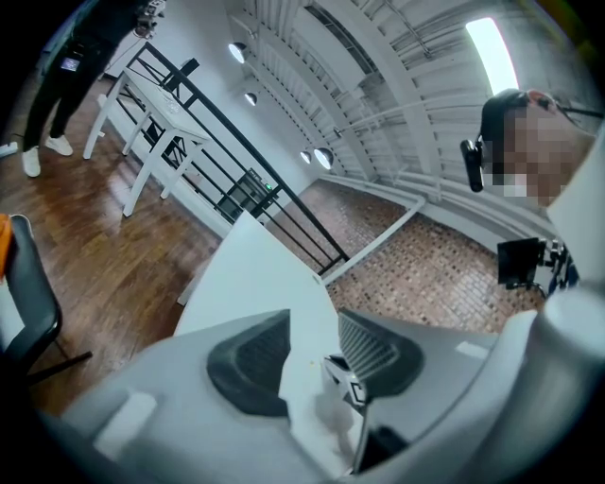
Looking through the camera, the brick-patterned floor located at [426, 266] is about 128.8 cm away.
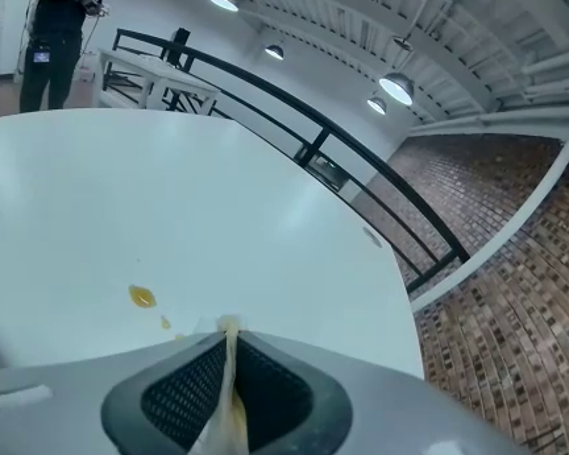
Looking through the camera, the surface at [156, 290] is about 9.5 cm away.
